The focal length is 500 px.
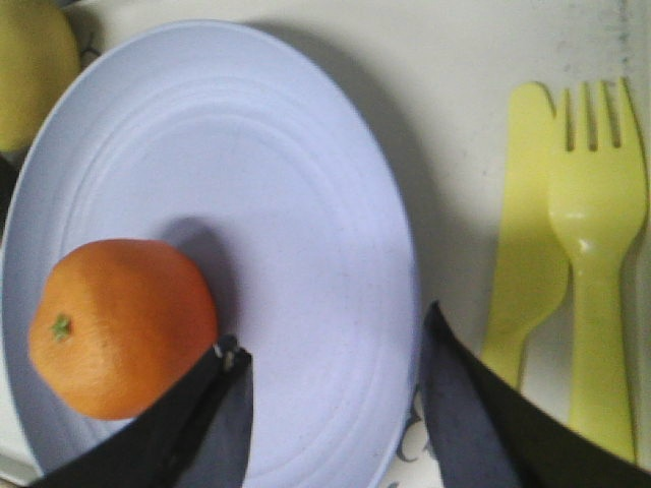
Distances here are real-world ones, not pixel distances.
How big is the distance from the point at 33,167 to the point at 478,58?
8.34 inches

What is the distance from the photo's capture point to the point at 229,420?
0.308 feet

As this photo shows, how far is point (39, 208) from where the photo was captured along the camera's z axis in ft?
0.84

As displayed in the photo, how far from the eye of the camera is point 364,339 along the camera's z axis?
17.7cm

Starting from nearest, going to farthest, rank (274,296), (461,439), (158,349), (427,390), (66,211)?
1. (461,439)
2. (427,390)
3. (158,349)
4. (274,296)
5. (66,211)

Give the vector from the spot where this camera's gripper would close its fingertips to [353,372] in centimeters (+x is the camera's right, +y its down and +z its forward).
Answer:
(0.8, 1.8, 6.2)

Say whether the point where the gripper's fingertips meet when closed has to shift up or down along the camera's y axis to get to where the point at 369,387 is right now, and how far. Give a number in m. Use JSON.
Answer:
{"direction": "down", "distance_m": 0.021}

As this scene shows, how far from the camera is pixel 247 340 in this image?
208 mm

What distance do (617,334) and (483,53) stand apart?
0.326 feet

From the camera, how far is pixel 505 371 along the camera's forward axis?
161 millimetres

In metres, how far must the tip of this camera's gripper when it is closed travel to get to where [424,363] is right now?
0.02

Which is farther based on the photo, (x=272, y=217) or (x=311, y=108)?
(x=272, y=217)

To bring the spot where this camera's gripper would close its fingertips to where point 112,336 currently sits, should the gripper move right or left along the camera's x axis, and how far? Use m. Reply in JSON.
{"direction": "left", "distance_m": 0.073}

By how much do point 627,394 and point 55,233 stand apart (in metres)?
0.26

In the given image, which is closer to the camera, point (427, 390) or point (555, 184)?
point (427, 390)

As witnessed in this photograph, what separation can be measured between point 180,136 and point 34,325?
10.2cm

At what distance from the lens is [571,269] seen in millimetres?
154

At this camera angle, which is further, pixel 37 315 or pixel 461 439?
pixel 37 315

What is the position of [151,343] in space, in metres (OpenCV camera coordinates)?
(-0.059, 0.038, 0.172)

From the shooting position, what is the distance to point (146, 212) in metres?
0.25

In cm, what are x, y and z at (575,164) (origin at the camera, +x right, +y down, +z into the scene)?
(7.6, -2.0, 15.1)

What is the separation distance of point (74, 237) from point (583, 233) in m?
0.24

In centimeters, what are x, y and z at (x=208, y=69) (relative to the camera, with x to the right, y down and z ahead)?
(-4.8, -6.9, 21.3)

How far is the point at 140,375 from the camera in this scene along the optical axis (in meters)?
0.17

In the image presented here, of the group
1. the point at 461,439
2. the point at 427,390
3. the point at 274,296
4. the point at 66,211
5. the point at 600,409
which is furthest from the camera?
the point at 66,211

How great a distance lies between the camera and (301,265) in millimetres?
197

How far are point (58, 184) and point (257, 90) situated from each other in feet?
0.41
